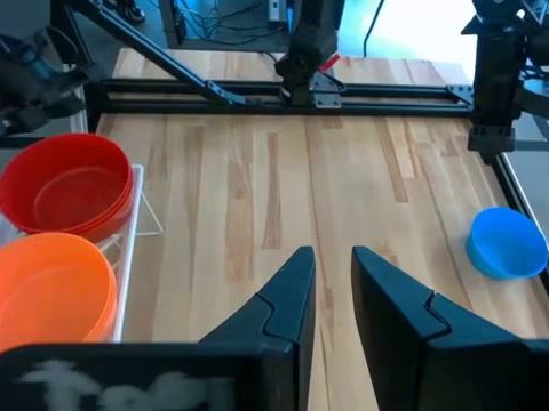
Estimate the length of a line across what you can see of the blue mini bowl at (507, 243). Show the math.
Physical size ≈ 12.2 cm
Edges: (466, 243), (546, 243)
Size in pixels = 546 - 466 = 80 px
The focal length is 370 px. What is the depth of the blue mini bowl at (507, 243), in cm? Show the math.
Depth = focal length * physical size / size in pixels = 370 * 12.2 / 80 = 56.4 cm
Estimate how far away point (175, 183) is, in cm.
61.3
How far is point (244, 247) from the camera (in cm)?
56.5
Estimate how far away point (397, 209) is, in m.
0.631
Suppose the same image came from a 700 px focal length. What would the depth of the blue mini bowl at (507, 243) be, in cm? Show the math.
Depth = focal length * physical size / size in pixels = 700 * 12.2 / 80 = 106.8 cm
